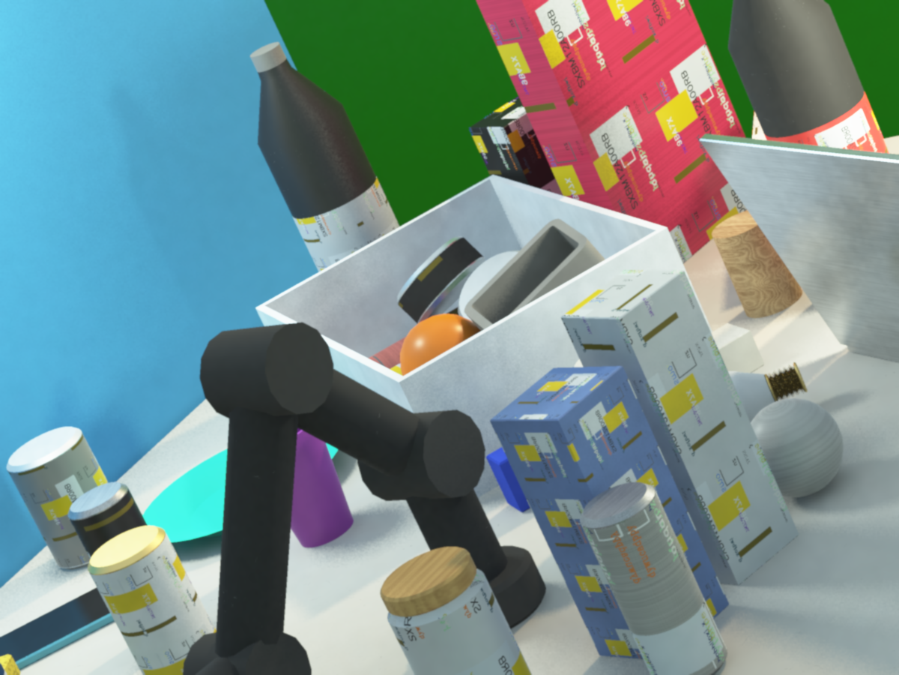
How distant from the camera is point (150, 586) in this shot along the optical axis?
2239mm

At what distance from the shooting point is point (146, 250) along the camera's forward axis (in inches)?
113.48

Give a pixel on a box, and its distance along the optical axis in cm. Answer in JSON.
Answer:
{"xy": [688, 412], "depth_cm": 200.7}

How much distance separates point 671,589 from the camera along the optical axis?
1.907 metres

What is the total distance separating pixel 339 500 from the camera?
7.978ft

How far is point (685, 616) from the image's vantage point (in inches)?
75.35

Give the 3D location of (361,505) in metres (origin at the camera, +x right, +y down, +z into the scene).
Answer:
(-0.074, 0.142, 2.475)

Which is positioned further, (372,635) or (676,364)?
(372,635)

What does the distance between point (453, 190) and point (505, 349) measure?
8.833 ft

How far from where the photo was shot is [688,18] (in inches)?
106.20

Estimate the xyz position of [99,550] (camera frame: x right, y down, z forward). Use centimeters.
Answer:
(-27.2, 16.5, 227.5)

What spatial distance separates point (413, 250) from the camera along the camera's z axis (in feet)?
8.955

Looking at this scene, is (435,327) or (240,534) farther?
(435,327)

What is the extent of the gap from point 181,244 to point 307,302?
26.8cm

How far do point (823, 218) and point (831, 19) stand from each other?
243mm

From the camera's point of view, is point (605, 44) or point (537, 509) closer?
point (537, 509)

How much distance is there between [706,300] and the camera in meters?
2.569

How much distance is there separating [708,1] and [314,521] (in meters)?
2.506

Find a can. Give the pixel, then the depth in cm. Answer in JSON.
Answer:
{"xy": [439, 280], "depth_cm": 260.8}
